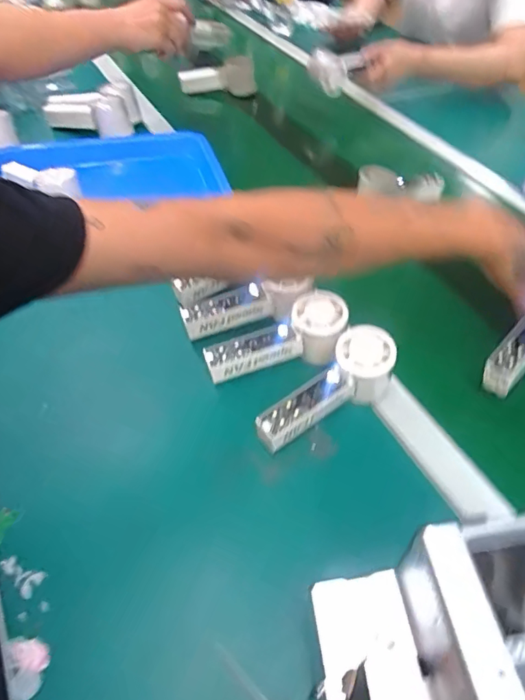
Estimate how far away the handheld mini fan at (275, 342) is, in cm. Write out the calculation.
Edge pixels: (213, 383), (349, 310)
True size ≈ 15.8 cm
Size in the image = √((349 − 213)² + (383 − 310)²) = 154 px
Focal length ≈ 490 px
Distance from the camera = focal length × true size / size in the image = 490 × 15.8 / 154 = 50.3 cm
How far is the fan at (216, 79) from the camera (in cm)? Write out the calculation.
Edge pixels: (179, 84), (254, 74)
True size ≈ 15.5 cm
Size in the image = √((254 − 179)² + (84 − 74)²) = 76 px
Distance from the camera = focal length × true size / size in the image = 490 × 15.5 / 76 = 99.9 cm
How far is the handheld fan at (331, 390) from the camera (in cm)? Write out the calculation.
Edge pixels: (271, 453), (391, 336)
True size ≈ 15.8 cm
Size in the image = √((391 − 271)² + (453 − 336)²) = 168 px
Distance from the camera = focal length × true size / size in the image = 490 × 15.8 / 168 = 46.1 cm
